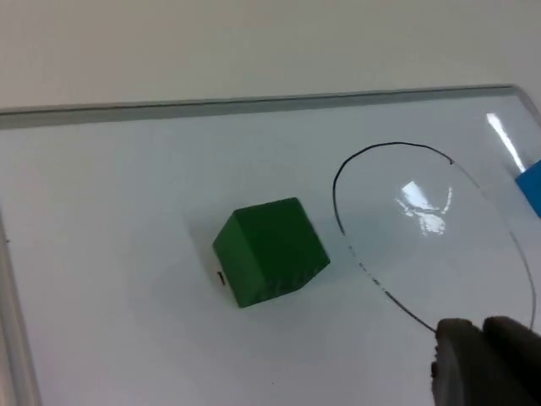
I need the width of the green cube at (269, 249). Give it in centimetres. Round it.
7 cm.

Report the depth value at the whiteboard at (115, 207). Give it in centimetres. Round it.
35 cm.

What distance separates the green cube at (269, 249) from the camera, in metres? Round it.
0.32 m.

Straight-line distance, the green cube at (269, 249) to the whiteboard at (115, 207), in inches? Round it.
4 in.

